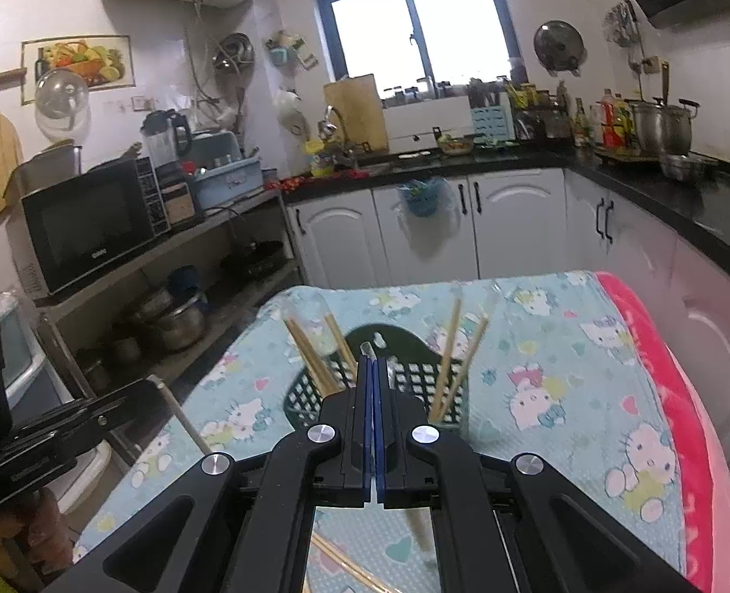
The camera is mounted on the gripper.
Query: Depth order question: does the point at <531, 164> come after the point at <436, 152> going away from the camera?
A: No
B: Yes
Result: A
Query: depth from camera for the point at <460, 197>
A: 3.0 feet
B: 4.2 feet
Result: B
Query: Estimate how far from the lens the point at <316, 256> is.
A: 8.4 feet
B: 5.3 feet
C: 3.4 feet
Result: B
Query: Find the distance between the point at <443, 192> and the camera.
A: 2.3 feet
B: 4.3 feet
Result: B
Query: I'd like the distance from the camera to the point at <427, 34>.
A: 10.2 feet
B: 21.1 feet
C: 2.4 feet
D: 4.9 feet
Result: D
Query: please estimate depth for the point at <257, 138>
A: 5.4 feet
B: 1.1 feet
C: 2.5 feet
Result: A
